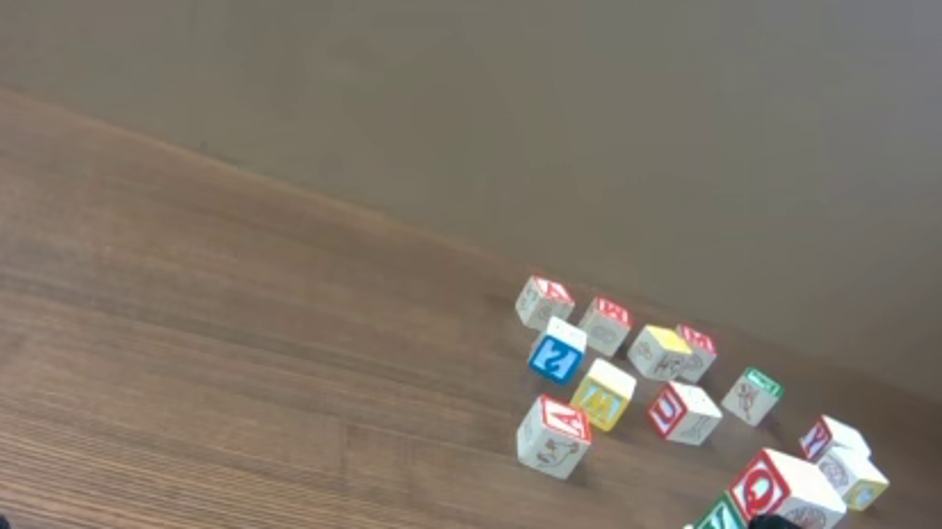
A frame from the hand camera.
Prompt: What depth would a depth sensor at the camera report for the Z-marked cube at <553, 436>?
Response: about 40.7 cm

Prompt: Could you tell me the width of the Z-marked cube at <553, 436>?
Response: about 3.7 cm

